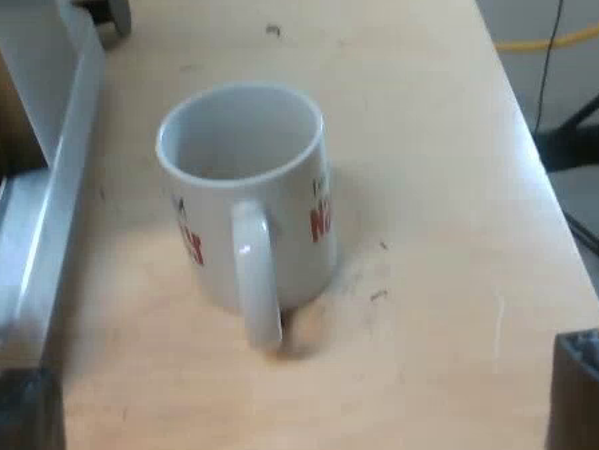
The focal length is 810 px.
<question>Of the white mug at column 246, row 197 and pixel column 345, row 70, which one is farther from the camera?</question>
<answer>pixel column 345, row 70</answer>
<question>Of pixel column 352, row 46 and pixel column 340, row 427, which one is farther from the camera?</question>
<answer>pixel column 352, row 46</answer>
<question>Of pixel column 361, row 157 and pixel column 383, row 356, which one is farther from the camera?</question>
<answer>pixel column 361, row 157</answer>
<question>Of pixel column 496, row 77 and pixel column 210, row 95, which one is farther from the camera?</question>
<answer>pixel column 496, row 77</answer>
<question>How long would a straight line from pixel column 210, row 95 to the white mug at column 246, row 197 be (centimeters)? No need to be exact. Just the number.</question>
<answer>8</answer>
